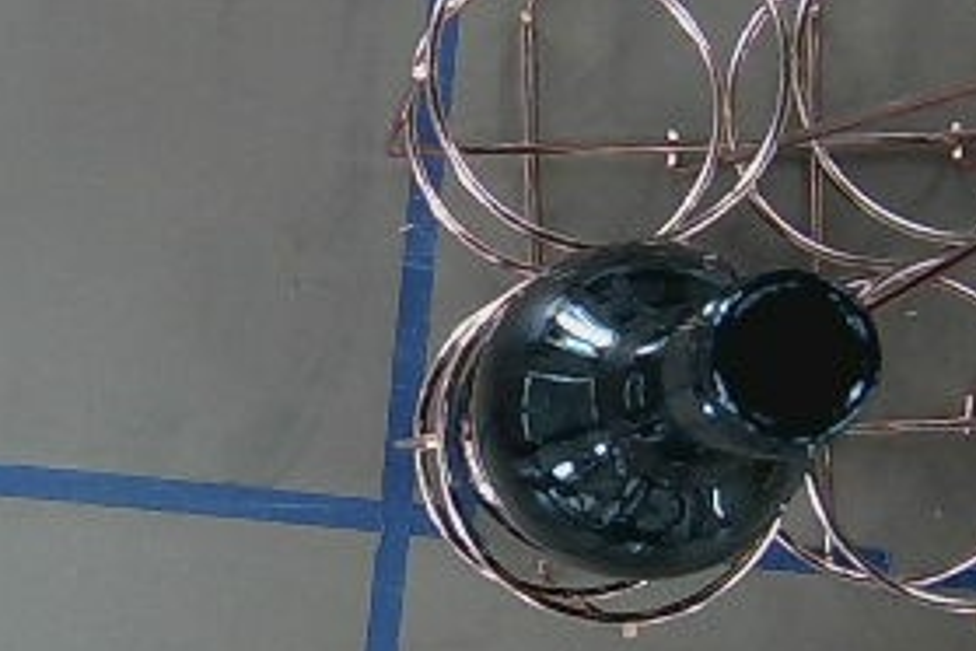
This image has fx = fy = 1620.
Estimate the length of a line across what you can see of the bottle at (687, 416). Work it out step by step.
Physical size: about 7.0 cm
Endpoints: (519, 290), (788, 492)
Size in the image = sqrt((788 - 519)^2 + (492 - 290)^2) = 336 px
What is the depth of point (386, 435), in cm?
49.0
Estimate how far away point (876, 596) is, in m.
0.49
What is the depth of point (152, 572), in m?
0.49
